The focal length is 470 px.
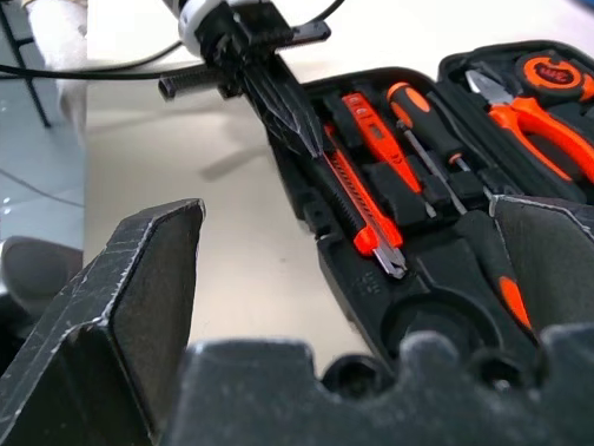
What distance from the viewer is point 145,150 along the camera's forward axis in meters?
0.332

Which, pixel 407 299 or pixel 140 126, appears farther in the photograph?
pixel 140 126

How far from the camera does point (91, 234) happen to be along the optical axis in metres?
0.285

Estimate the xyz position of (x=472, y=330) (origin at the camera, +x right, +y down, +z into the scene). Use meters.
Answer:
(0.088, 0.054, 0.233)

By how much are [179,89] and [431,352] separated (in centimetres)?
29.5

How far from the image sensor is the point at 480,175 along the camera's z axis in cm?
29.2

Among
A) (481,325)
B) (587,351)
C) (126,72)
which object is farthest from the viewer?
(126,72)

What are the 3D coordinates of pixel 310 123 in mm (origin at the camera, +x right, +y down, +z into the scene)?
(8, -60, 279)

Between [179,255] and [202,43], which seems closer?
[179,255]

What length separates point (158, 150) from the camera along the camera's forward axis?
0.332 metres

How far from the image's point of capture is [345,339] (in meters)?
0.245

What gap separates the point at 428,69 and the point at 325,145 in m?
0.169

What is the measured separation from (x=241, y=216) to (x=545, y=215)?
22.9cm

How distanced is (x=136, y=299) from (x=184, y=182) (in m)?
0.255

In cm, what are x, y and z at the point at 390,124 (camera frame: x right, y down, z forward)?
(6.8, -7.2, 33.3)

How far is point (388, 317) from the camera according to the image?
0.237 meters

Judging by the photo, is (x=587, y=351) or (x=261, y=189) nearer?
(x=587, y=351)

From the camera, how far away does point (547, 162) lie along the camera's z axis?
11.87 inches

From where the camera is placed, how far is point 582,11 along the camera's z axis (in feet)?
1.599

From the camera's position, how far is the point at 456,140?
1.023ft

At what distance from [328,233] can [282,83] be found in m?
0.098

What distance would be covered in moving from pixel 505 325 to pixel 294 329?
0.107m

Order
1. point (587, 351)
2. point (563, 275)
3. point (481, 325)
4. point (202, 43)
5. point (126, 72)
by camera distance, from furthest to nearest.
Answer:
point (126, 72) > point (202, 43) > point (481, 325) > point (563, 275) > point (587, 351)
